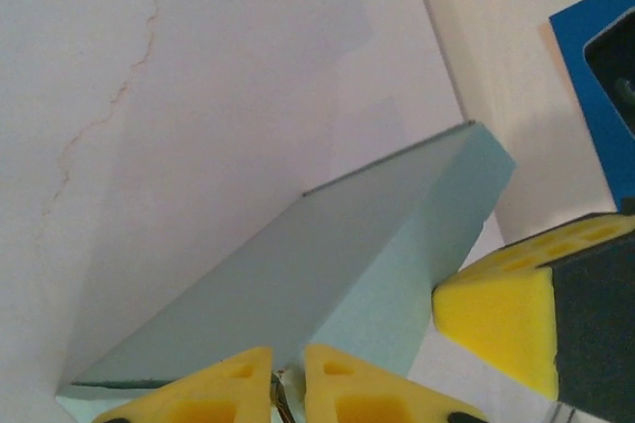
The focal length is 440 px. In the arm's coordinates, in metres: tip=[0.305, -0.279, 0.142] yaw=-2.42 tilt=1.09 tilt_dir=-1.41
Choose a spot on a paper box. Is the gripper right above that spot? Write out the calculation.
Paper box: pixel (369, 243)
Where the gripper would land: (89, 379)
Error right in the picture ≈ 0.050 m
Error up in the picture ≈ 0.043 m
Picture right, in the arm's axes = (cos(yaw), sin(yaw)) = (cos(-2.42), sin(-2.42)) = (-0.751, -0.661)
Picture up, in the arm's axes = (-sin(yaw), cos(yaw)) = (0.661, -0.751)
Move = error right × picture right + error up × picture up = 0.050 × (-0.751, -0.661) + 0.043 × (0.661, -0.751) = (-0.009, -0.065) m
Target = tip + move = (0.305, -0.279) + (-0.009, -0.065) = (0.296, -0.344) m
Length of the move = √((-0.009)² + (-0.065)²) = 0.066 m
Lined up (within 0.02 m)? 0.066 ≥ 0.02, so no
